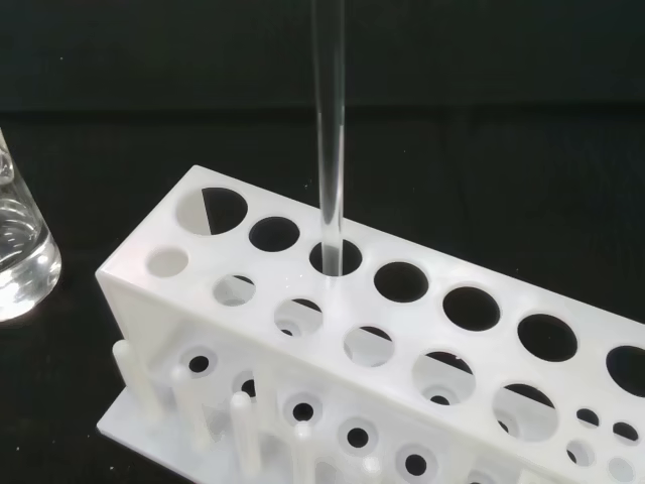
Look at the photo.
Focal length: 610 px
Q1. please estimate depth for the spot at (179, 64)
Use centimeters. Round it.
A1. 49 cm

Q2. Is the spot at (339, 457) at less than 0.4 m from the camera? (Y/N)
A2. Y

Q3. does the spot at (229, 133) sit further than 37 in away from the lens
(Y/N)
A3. N

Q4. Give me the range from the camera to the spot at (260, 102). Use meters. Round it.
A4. 0.46 m

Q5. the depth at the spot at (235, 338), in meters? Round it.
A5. 0.23 m

